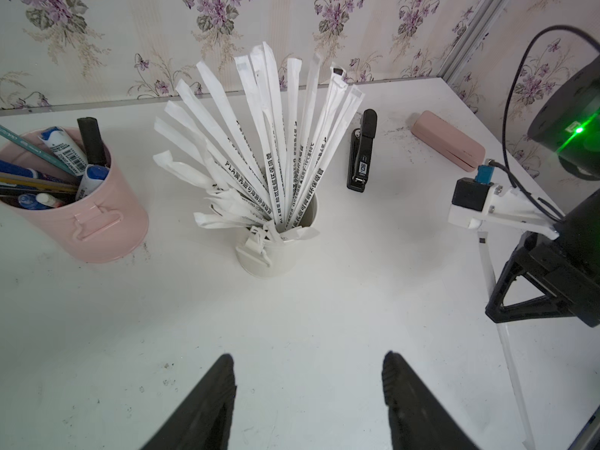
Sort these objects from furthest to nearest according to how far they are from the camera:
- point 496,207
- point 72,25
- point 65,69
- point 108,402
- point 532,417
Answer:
point 65,69
point 72,25
point 532,417
point 108,402
point 496,207

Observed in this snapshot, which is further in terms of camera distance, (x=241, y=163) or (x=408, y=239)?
(x=408, y=239)

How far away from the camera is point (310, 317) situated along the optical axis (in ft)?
1.115

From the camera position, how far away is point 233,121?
0.237 metres

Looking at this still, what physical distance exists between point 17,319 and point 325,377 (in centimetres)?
33.9

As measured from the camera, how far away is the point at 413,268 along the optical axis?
15.87 inches

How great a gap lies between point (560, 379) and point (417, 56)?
2.393 feet

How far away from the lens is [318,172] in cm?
28.0

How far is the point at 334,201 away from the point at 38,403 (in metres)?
0.405

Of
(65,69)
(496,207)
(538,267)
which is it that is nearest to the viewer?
(538,267)

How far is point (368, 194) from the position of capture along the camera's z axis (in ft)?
1.503

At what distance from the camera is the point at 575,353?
38.8 centimetres

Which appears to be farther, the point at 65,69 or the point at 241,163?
the point at 65,69

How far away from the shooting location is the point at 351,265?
38.6cm

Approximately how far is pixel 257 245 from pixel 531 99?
77.6 centimetres

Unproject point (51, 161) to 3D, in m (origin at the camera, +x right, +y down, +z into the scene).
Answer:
(-0.246, -0.059, 0.270)

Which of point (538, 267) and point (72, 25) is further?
point (72, 25)

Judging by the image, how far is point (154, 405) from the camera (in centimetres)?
27.3

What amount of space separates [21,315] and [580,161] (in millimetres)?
536

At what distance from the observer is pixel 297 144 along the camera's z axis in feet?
0.915

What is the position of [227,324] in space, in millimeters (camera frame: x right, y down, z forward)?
(-87, 114, 320)

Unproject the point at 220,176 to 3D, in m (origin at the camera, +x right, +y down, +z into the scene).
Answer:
(-0.072, -0.041, 0.236)

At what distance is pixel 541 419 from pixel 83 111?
80.1cm
